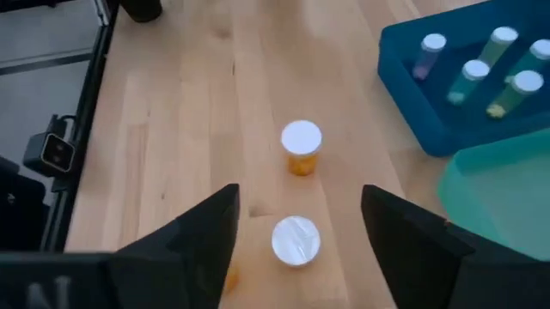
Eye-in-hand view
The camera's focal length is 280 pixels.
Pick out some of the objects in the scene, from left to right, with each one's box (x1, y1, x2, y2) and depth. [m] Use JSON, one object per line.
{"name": "small black camera", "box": [23, 115, 76, 177], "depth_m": 0.356}
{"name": "small vial with white cap", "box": [272, 215, 321, 267], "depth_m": 0.259}
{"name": "small vial with white cap", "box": [281, 120, 322, 176], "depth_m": 0.311}
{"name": "dark blue plastic bin", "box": [378, 0, 550, 156], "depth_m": 0.307}
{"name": "small vial with white cap", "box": [412, 33, 446, 80], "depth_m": 0.363}
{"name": "teal plastic bin", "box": [438, 129, 550, 261], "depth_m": 0.327}
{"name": "small vial with white cap", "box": [447, 60, 490, 106], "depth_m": 0.338}
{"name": "small vial with white cap", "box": [479, 27, 518, 67], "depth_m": 0.357}
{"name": "small vial with white cap", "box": [486, 70, 544, 118], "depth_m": 0.322}

